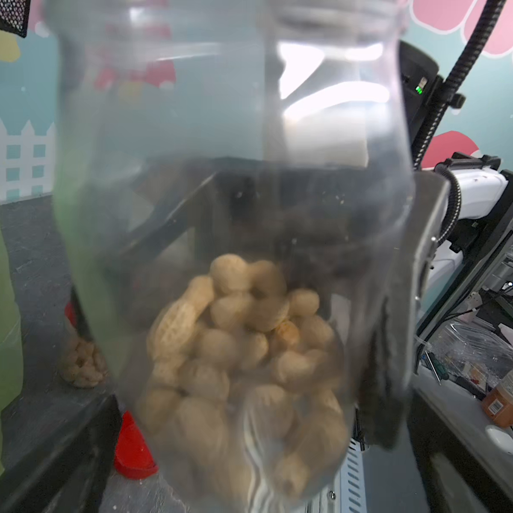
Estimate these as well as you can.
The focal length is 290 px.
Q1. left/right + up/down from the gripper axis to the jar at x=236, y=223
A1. left by 0.006 m, up by 0.059 m

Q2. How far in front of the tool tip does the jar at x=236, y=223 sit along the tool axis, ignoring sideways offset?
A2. 0.009 m

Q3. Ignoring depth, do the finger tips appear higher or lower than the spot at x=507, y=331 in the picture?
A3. lower

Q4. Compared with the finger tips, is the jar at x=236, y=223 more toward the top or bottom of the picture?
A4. top

